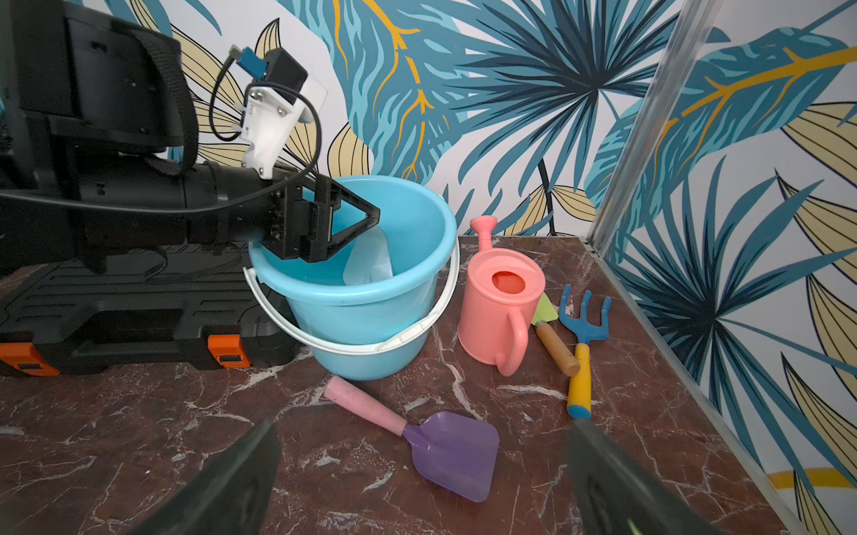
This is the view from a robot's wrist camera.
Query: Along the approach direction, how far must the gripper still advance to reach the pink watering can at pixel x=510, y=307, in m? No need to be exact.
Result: 0.23 m.
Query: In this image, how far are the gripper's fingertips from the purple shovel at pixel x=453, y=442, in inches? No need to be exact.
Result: 11 in.
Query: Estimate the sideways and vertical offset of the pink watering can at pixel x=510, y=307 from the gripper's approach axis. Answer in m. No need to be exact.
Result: Right 0.10 m / down 0.11 m.
